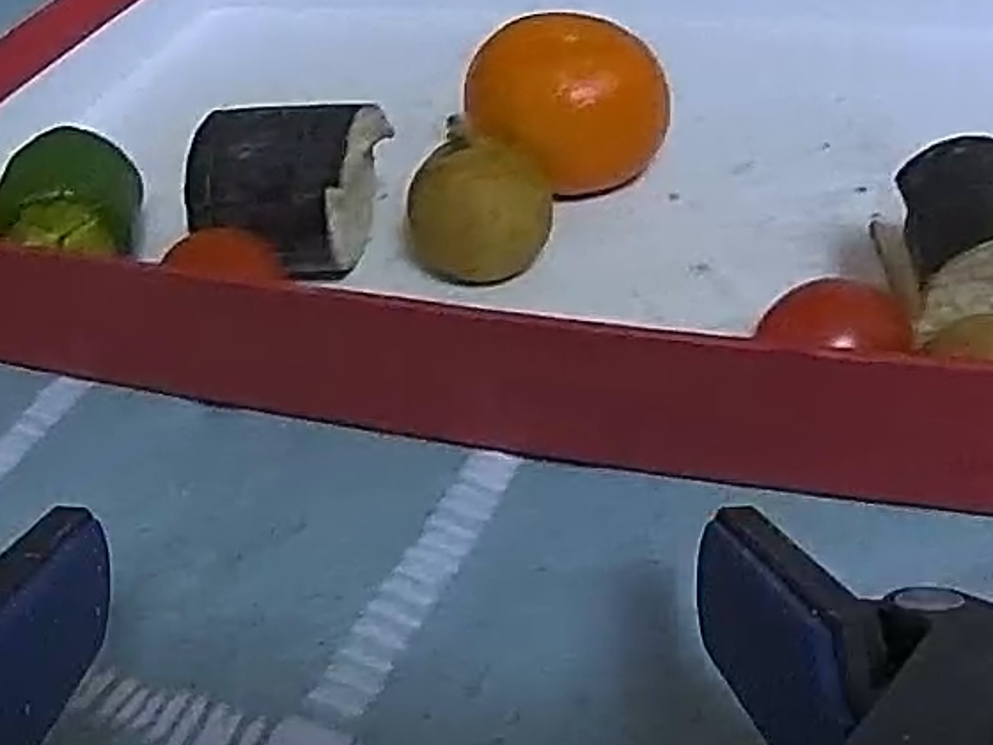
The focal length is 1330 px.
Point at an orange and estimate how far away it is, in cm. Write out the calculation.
Location: (562, 86)
Edge pixels: (495, 34), (652, 161)
Size in pixels = sqrt((652 - 495)^2 + (161 - 34)^2) = 202 px
Actual size ≈ 4.3 cm
Distance from the camera = focal length * actual size / size in pixels = 1330 * 4.3 / 202 = 28.3 cm
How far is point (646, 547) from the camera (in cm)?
19.8
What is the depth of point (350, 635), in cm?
19.1
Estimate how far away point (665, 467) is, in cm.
20.5
